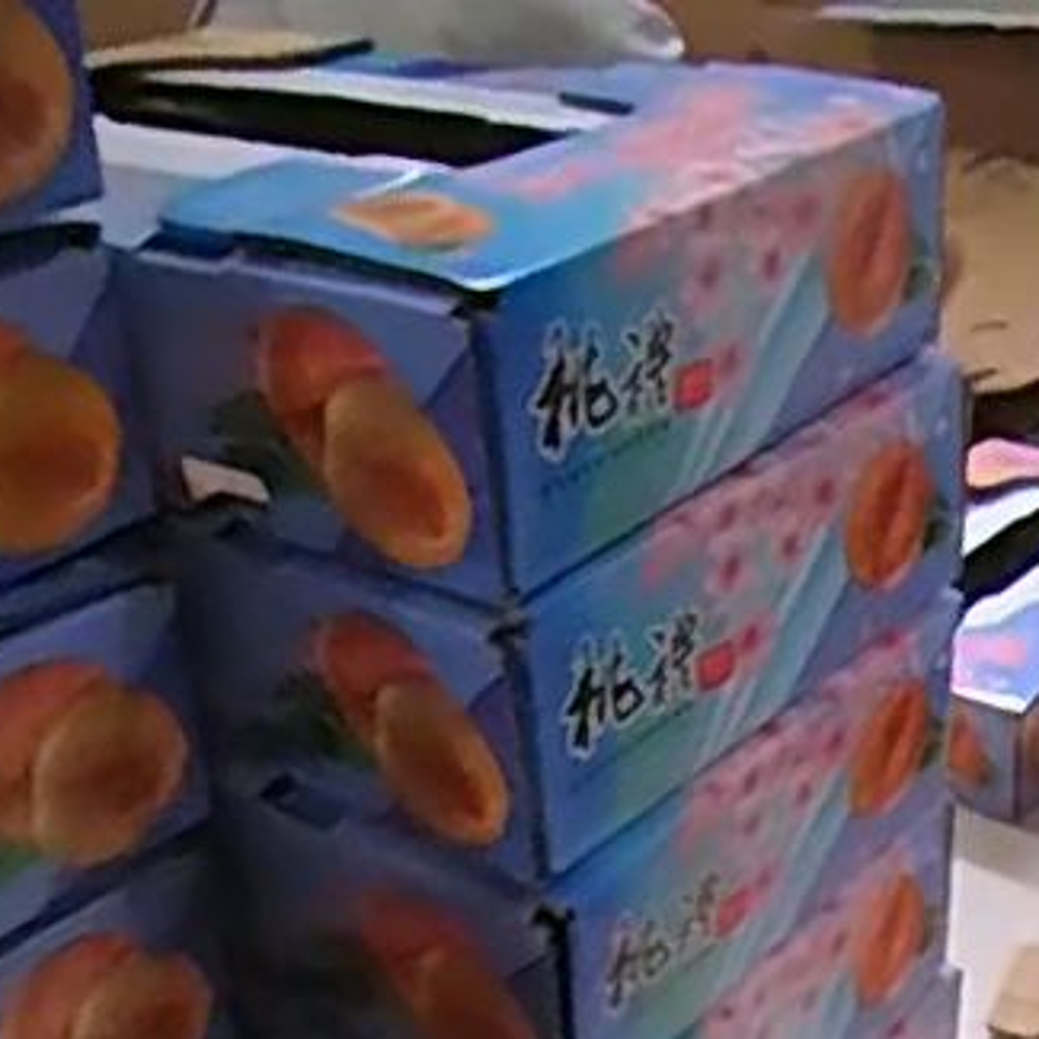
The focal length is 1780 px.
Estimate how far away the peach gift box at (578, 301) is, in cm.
57.8
